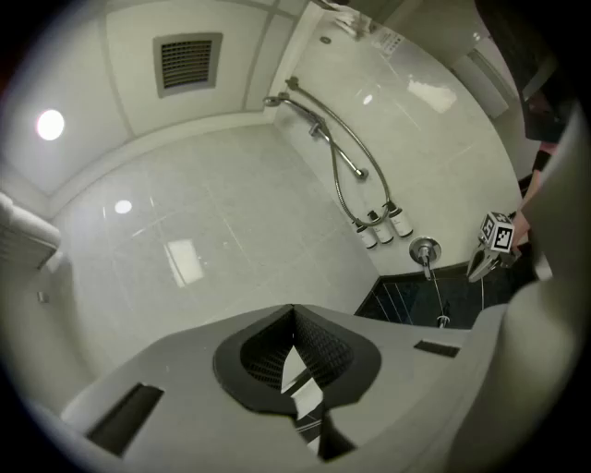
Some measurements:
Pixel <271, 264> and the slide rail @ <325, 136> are 61.9 cm apart.
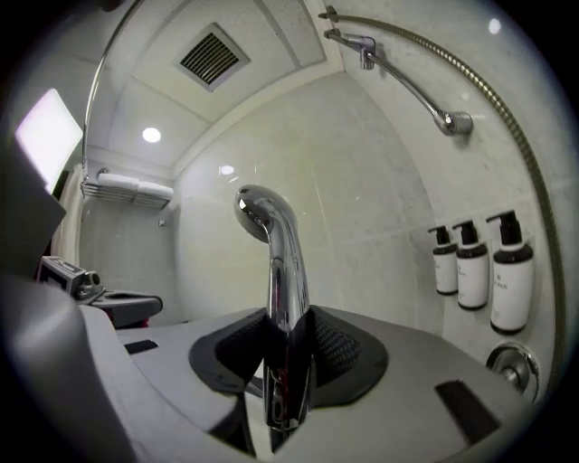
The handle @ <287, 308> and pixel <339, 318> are 3.5 cm apart.
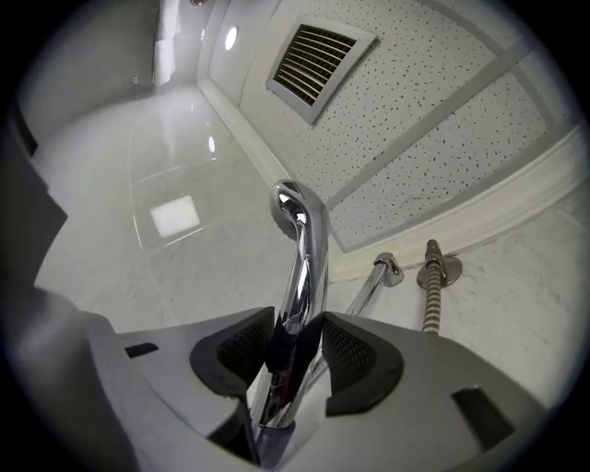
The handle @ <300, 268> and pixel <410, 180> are 28.3 cm apart.
